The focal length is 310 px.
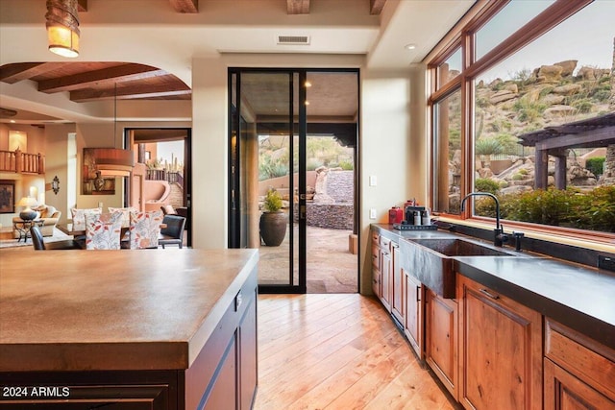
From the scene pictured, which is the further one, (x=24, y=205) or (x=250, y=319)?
(x=24, y=205)

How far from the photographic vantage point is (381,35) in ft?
10.5

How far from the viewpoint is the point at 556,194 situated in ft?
6.37

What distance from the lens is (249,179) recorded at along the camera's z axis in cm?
411

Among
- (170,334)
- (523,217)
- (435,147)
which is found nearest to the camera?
(170,334)

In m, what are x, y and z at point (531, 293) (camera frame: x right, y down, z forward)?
(0.81, 0.32, 1.13)

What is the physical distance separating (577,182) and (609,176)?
0.20m

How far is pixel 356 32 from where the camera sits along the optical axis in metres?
3.29

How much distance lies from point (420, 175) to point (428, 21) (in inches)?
65.4

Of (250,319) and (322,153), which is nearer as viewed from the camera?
(250,319)

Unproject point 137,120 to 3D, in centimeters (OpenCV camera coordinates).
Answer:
(-374, -186, 692)

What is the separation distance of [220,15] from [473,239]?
3156 mm

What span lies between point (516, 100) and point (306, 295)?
9.55 feet

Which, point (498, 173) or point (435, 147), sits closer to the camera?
point (498, 173)

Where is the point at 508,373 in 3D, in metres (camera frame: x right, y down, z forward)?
(0.84, 0.71, 1.31)

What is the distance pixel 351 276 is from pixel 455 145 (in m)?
2.60

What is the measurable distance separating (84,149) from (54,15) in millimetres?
5919

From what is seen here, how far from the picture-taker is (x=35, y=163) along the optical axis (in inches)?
428

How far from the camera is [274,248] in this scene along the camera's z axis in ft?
13.5

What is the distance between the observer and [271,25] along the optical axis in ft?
10.5

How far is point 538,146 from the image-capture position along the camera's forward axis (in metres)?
2.10

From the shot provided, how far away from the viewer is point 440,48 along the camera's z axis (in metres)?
3.35

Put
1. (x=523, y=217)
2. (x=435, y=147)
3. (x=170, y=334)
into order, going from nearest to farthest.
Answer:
1. (x=170, y=334)
2. (x=523, y=217)
3. (x=435, y=147)
